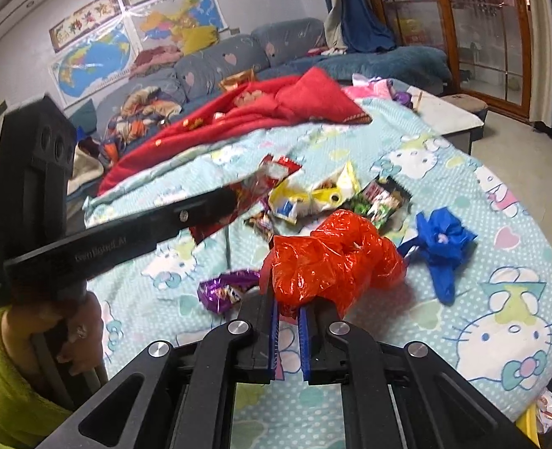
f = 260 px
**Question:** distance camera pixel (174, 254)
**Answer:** 32.7 centimetres

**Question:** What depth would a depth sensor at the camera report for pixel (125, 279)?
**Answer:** 32.3 centimetres

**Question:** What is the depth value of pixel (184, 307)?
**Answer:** 25.5 centimetres

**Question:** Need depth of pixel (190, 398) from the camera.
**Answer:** 5.2 centimetres

